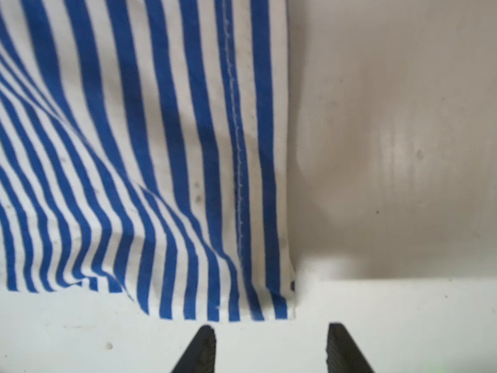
(1) Relative to the claw's center line in the wrist camera, how far up or down is the striped cloth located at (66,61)? Answer in a sentence.
Solution: Jog 7.8 cm up.
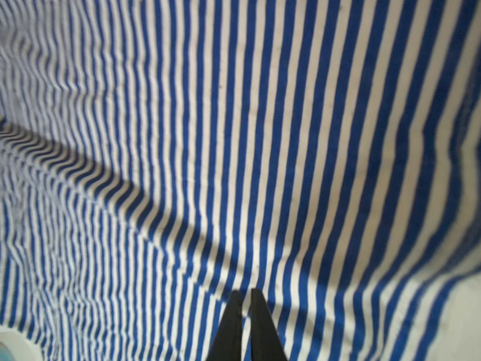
(2) Relative to the claw's center line in the wrist camera, how far up or down is the striped cloth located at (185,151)? Answer in a sentence.
Solution: Jog 4.4 cm up.
